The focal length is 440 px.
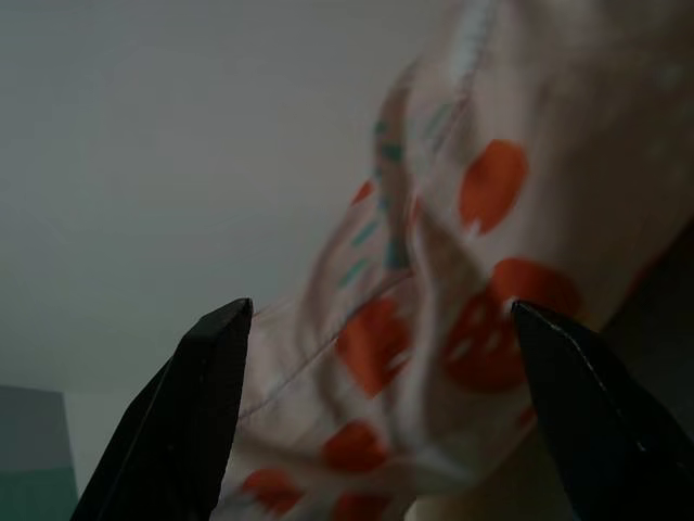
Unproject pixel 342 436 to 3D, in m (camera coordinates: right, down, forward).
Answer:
(-0.001, 0.059, 0.142)

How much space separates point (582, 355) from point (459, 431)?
60mm

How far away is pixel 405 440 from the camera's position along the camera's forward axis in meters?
0.133

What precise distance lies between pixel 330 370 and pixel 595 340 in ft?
0.271

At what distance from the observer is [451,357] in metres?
0.124

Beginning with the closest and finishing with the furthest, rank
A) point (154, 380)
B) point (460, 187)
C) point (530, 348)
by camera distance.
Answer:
point (154, 380)
point (530, 348)
point (460, 187)

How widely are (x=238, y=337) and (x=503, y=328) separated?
70 millimetres

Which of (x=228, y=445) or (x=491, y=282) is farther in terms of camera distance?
(x=491, y=282)

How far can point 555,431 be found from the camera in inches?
3.61

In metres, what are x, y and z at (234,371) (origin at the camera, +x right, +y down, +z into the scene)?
(-0.024, 0.025, 0.096)

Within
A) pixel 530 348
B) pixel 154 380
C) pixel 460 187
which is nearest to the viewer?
pixel 154 380

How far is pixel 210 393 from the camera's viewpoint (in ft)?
0.264

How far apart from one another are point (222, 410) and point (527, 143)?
9.4 cm

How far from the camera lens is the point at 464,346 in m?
0.127

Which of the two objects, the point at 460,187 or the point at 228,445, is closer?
the point at 228,445

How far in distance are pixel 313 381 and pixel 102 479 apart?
0.090 meters

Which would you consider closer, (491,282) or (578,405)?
(578,405)

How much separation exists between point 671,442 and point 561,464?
0.092ft

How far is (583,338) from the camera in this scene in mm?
87

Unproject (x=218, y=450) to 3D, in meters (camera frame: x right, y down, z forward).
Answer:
(-0.025, 0.038, 0.085)

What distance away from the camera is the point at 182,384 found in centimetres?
7.6

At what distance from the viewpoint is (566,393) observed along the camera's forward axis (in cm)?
8.7

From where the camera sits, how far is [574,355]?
85 millimetres
